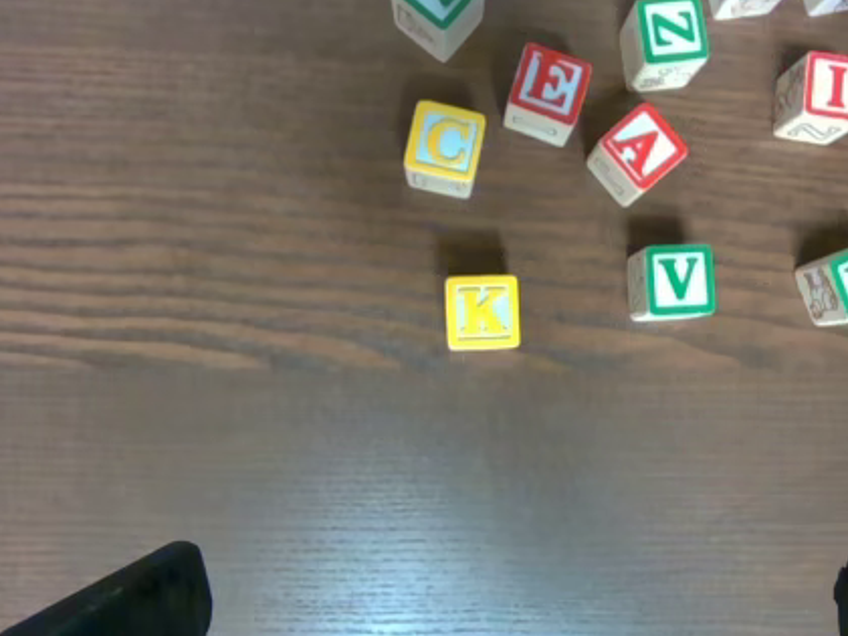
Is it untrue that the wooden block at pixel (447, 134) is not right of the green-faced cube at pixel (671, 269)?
No.
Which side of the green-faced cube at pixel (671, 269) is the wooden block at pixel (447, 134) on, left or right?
Left.
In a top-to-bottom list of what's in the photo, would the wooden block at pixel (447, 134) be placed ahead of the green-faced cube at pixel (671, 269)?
Yes.
